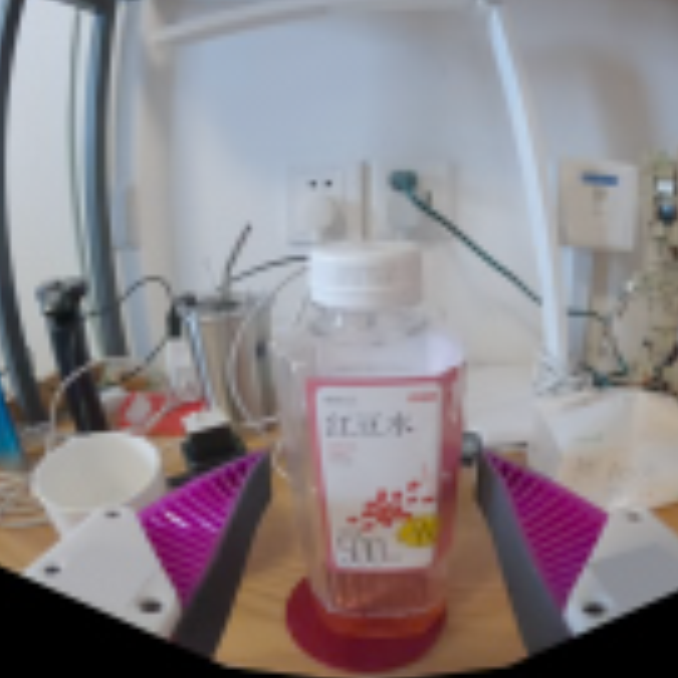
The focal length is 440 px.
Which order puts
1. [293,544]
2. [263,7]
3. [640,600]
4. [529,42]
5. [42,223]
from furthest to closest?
[42,223] > [529,42] > [263,7] > [293,544] > [640,600]

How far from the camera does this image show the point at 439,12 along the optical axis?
348mm

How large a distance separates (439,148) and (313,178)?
0.431 feet

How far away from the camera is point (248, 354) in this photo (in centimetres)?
36.3

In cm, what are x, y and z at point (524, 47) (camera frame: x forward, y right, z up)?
(34.3, 18.6, 29.0)

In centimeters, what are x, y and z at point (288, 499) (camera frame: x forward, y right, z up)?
(30.9, -3.8, -11.9)

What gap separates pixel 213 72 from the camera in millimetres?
413

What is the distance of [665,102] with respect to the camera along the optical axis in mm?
323

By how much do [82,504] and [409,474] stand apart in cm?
19.1

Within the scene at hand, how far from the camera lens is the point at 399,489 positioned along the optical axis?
0.150 metres

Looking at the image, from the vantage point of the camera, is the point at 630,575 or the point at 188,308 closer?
the point at 630,575

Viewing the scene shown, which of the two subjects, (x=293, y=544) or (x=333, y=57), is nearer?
(x=293, y=544)

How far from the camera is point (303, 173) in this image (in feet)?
1.408

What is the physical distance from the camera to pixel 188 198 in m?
0.464

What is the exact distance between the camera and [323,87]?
0.398 metres

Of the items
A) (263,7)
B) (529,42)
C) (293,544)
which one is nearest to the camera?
(293,544)

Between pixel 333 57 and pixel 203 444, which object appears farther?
pixel 333 57

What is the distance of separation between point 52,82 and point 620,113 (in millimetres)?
754

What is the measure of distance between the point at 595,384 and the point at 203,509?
1.227ft

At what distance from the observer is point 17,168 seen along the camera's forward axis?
52.0 centimetres

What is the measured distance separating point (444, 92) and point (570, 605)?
0.434 meters

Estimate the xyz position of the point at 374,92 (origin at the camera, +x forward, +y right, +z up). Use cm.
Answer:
(39.1, 3.3, 24.5)

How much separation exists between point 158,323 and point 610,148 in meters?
0.559
